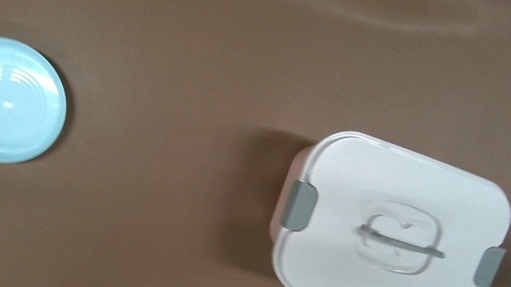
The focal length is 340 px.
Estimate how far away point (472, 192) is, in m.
0.482
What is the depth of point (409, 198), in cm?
47.3
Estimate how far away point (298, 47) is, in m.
0.573
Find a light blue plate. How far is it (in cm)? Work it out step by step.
Location: (4, 102)
Endpoints: (5, 38), (5, 162)
Span in the image = 162 - 38 = 124 px
True span ≈ 18.7 cm
Depth = focal length × true span / span in the image = 340 × 18.7 / 124 = 51.3 cm
